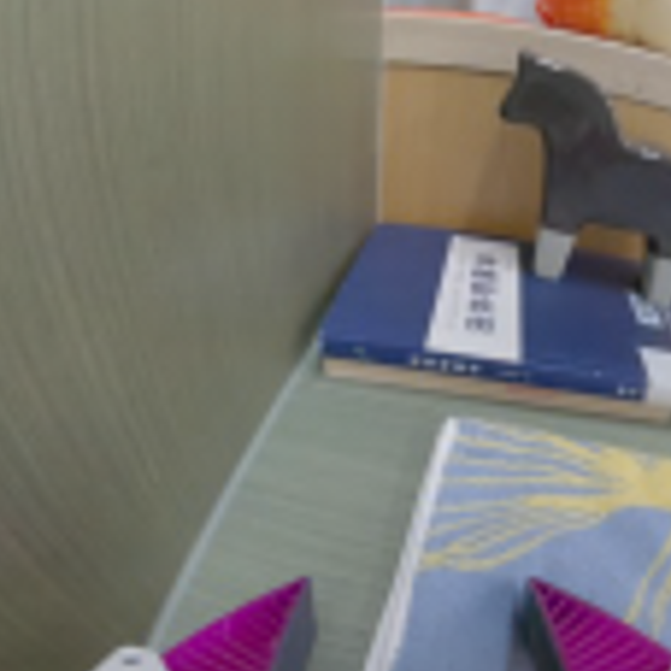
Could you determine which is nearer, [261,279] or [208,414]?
[208,414]

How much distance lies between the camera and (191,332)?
0.196m

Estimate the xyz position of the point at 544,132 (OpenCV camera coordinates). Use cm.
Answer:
(11.8, -12.3, 27.0)

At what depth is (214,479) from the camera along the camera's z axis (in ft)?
0.750

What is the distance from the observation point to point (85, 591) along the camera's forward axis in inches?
5.63

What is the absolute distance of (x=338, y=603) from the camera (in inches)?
7.50

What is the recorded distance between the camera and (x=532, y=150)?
34.3cm

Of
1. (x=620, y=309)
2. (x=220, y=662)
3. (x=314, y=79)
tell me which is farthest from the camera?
(x=620, y=309)

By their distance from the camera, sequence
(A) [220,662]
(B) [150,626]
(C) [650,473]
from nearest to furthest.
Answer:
(A) [220,662], (B) [150,626], (C) [650,473]

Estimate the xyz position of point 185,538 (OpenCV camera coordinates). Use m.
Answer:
(-0.068, 0.086, 0.206)

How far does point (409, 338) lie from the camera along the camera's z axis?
278mm

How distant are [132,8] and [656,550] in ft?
0.938

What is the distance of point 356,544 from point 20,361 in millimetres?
158

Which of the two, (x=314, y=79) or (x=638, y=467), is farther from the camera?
(x=314, y=79)

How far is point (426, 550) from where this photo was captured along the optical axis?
0.196m

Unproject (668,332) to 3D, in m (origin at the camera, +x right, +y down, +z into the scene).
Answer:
(0.205, -0.006, 0.273)

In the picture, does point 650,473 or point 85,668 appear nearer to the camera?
point 85,668

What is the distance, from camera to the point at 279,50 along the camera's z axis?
0.685ft

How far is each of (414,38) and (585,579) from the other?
0.355 m

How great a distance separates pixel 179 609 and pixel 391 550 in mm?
97

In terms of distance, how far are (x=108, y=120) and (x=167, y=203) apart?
0.139 ft

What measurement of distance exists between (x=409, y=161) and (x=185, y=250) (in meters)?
0.250

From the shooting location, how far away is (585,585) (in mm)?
173
